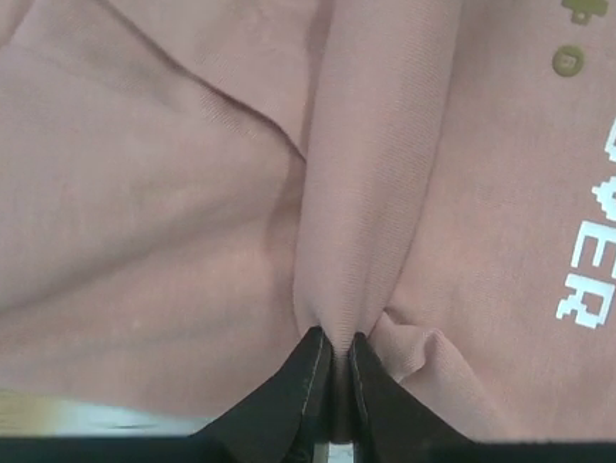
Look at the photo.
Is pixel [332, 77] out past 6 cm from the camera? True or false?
true
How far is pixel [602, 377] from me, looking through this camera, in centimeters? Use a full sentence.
Along the camera's viewing axis, pixel [602, 377] is 15.5 cm out.
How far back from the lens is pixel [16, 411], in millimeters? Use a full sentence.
Relative to the camera, pixel [16, 411] sits at a depth of 154 mm.
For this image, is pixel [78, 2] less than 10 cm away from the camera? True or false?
false
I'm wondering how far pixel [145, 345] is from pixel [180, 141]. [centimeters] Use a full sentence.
The distance separating pixel [180, 141] and pixel [145, 345] is roughly 5.9 cm.
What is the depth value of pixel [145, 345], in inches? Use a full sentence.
In camera coordinates, pixel [145, 345] has a depth of 6.2 in.
